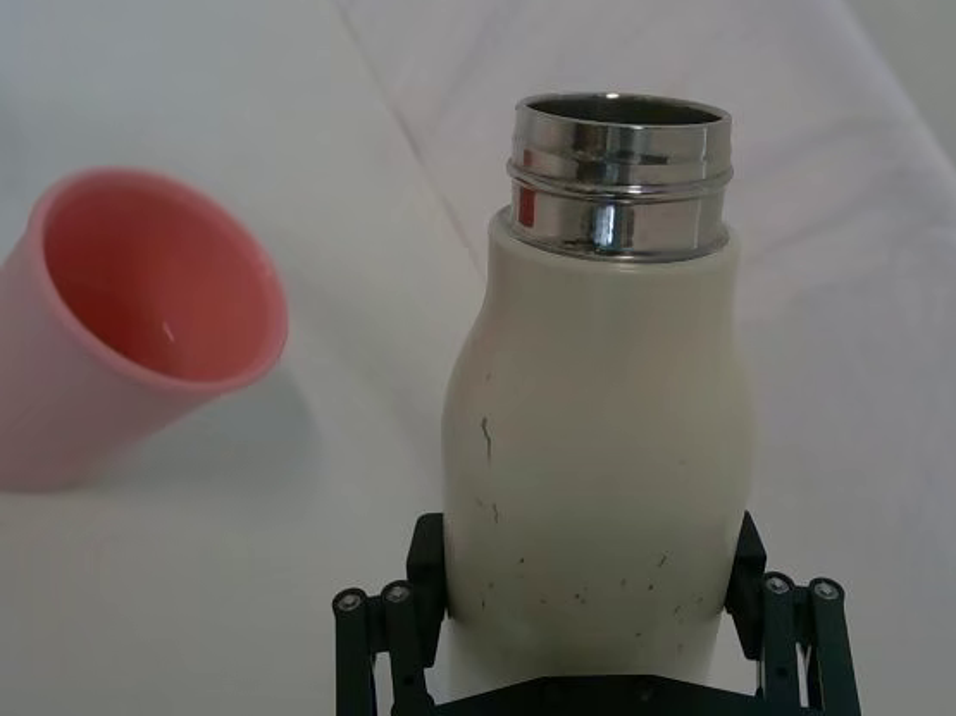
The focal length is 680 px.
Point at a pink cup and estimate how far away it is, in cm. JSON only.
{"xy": [143, 307], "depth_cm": 20.8}
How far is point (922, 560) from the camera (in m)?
0.402
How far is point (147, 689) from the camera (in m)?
0.195
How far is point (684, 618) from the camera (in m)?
0.139
